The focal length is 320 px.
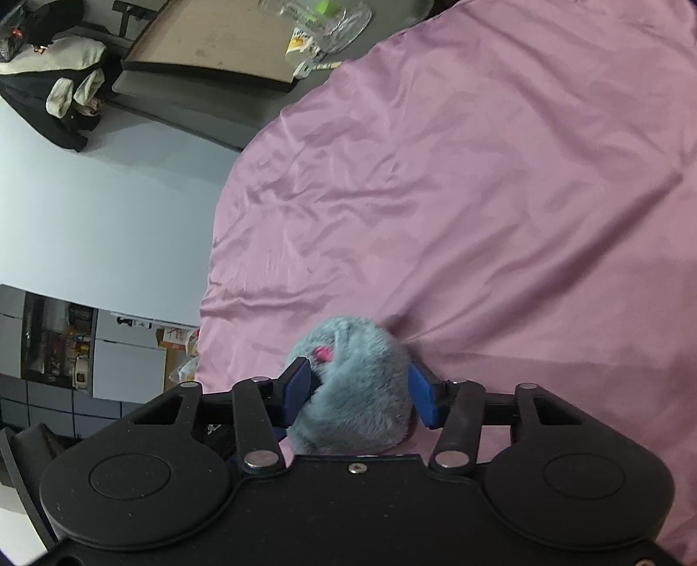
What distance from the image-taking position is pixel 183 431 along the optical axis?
0.062 metres

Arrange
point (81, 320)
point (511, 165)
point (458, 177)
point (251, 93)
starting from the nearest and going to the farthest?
point (511, 165) → point (458, 177) → point (251, 93) → point (81, 320)

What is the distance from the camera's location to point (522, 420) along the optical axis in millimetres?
69

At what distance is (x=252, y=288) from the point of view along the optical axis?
0.401 meters

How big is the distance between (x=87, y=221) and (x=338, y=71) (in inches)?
51.21

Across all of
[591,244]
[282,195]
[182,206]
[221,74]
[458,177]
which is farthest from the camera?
[182,206]

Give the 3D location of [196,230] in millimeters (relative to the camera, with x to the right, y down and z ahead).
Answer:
(-748, -261, 1364)

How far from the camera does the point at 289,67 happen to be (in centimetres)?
55.2

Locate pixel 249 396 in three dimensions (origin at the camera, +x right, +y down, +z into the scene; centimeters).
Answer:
(-3.1, 3.1, 8.5)

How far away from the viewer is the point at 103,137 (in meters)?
1.004

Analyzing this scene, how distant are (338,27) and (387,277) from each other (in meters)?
0.455

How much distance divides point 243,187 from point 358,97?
27.6cm

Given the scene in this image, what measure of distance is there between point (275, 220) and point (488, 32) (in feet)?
1.026

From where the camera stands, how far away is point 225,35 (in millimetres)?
525

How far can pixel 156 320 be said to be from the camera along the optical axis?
52.91 inches

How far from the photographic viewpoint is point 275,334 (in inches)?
13.42

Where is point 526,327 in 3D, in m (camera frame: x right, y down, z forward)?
(0.088, 0.021, 0.152)

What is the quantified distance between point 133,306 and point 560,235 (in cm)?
147.9

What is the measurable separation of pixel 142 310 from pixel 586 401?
1.495 m

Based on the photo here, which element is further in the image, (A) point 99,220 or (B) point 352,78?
(A) point 99,220

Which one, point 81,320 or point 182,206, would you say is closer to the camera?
point 182,206

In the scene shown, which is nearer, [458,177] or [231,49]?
[458,177]

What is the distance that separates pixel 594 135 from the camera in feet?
0.423
